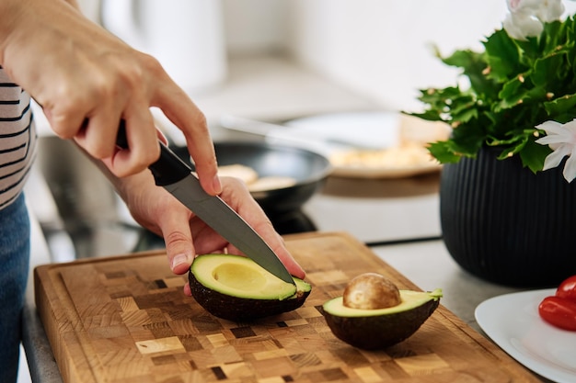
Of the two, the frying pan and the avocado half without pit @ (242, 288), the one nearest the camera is the avocado half without pit.
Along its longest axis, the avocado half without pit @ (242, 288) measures 4.1 in.
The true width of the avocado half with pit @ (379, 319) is 2.4 in.
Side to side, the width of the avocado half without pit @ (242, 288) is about 2.2 in.
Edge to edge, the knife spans 1.0 in.
